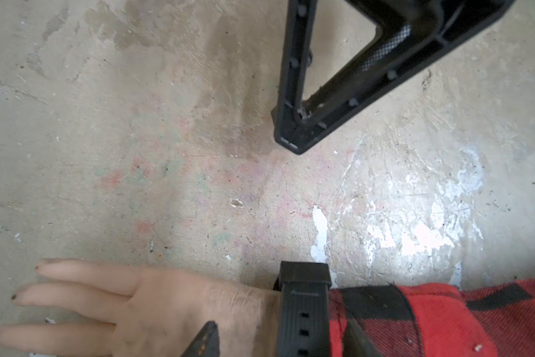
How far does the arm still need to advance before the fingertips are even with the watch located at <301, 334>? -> Still 0.6 cm.
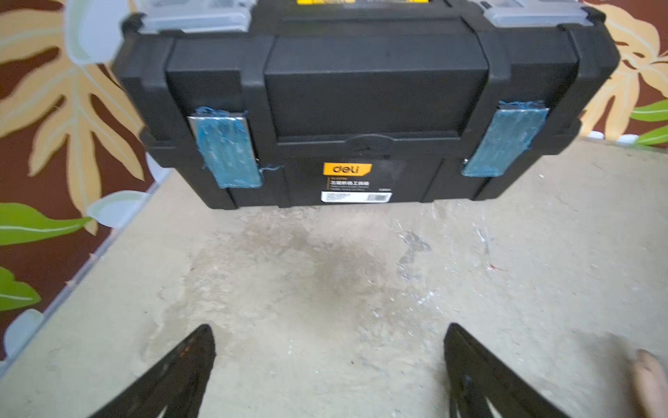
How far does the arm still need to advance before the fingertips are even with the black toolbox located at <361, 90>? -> Still 13.6 cm.
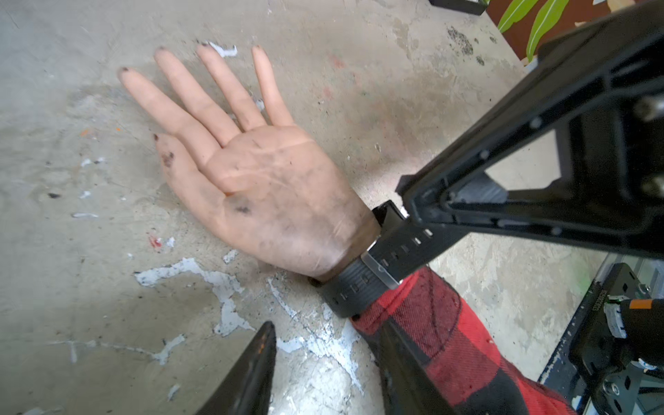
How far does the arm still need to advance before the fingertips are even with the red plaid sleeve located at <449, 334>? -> Still 1.9 cm.
